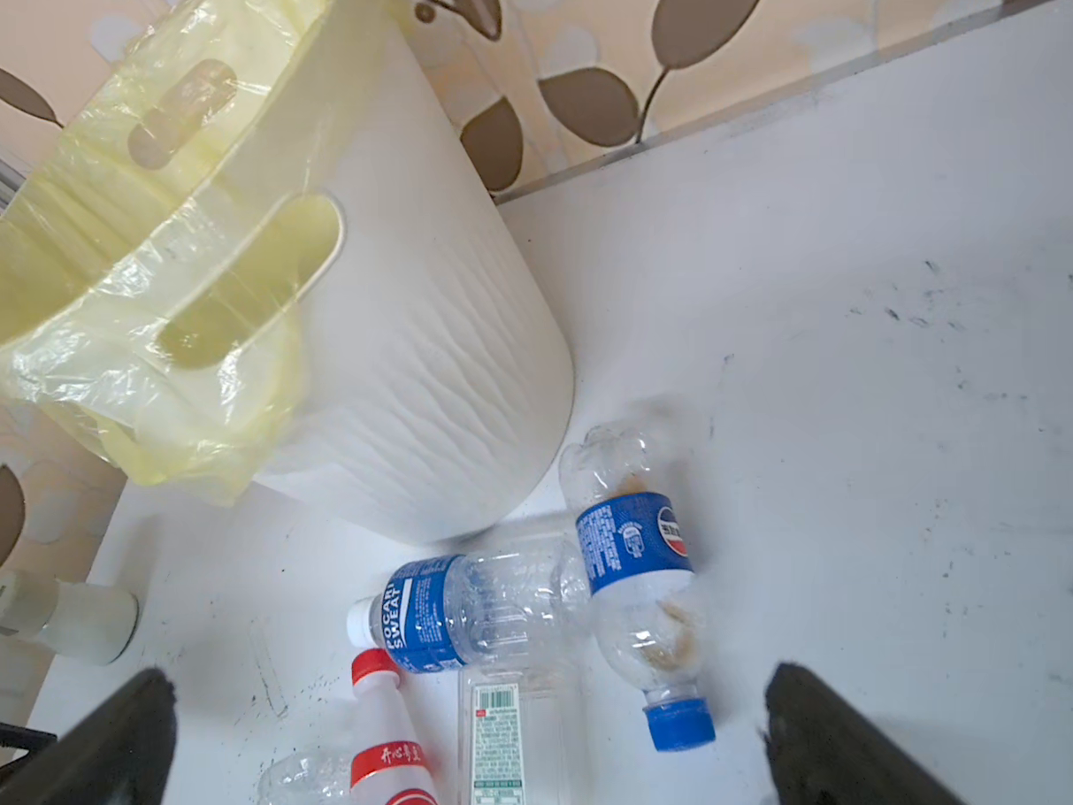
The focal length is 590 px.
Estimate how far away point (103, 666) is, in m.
0.587
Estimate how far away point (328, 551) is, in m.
0.508
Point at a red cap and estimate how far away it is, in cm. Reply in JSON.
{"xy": [371, 663], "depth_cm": 39.5}
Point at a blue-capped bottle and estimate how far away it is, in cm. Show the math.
Pixel: (648, 609)
Opposite edges: (590, 599), (694, 576)
Span in pixels = √((694 − 590)² + (599 − 576)²) = 107 px
True span ≈ 5.4 cm
Depth = focal length × true span / span in pixels = 590 × 5.4 / 107 = 29.8 cm
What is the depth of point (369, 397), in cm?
29.7
